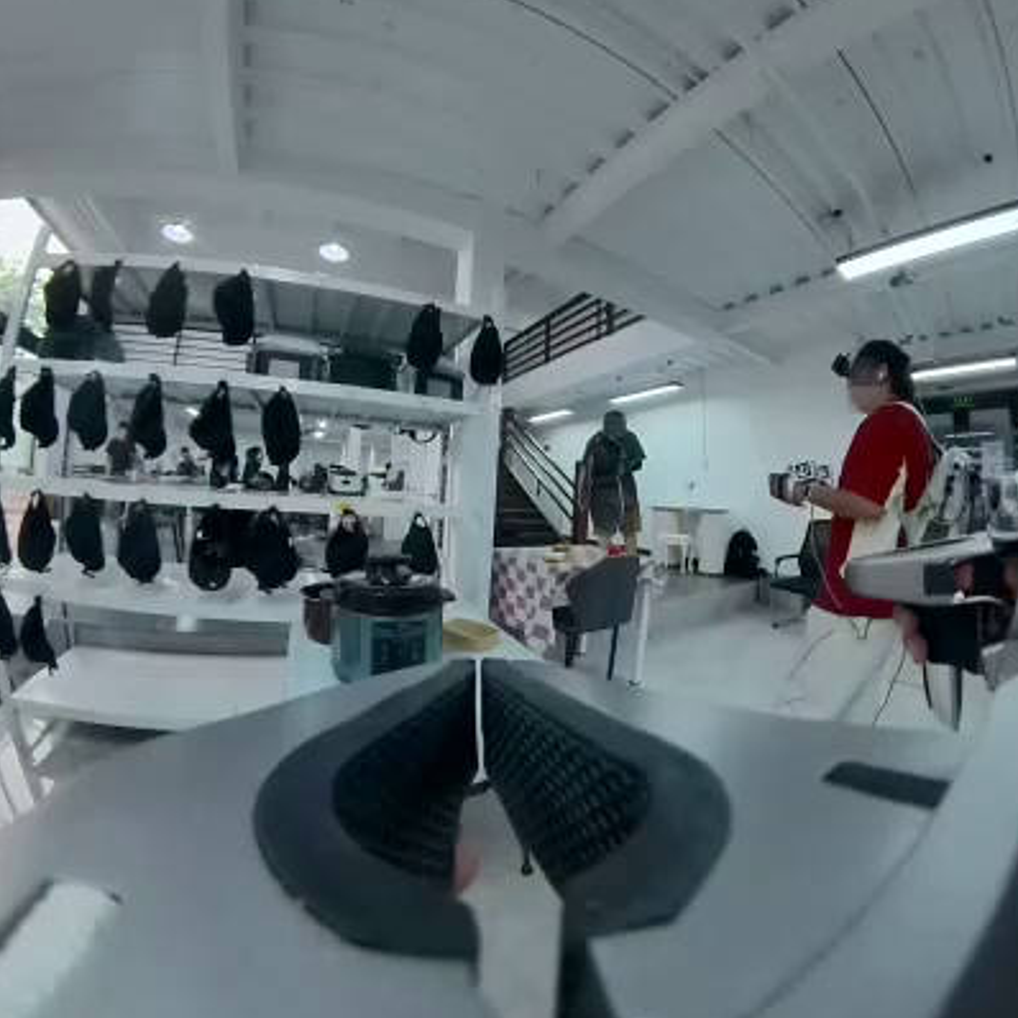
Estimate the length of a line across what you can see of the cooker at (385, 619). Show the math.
Actual span ≈ 25.1 cm
Edges: (329, 633), (444, 606)
Span in the image = √((444 − 329)² + (633 − 606)²) = 118 px
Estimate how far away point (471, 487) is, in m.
2.030
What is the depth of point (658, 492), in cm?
466.1
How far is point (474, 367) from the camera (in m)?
1.551
